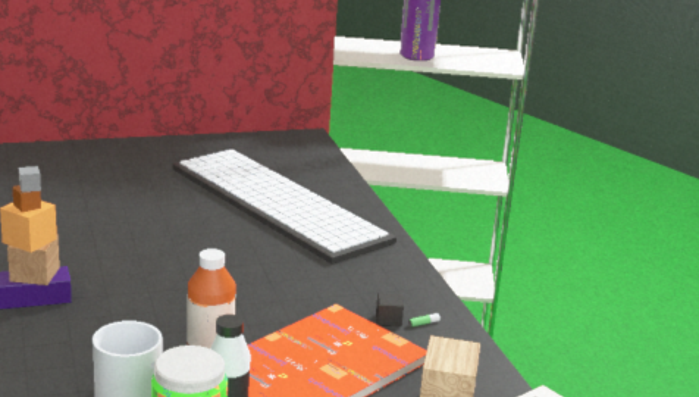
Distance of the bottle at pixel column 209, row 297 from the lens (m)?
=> 1.36 m.
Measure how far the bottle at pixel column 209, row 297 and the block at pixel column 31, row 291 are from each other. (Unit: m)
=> 0.28 m.
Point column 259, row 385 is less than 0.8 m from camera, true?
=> No.
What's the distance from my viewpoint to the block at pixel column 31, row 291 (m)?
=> 1.48 m.
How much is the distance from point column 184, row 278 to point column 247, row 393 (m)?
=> 0.39 m.
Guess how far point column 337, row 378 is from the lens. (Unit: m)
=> 1.36 m.
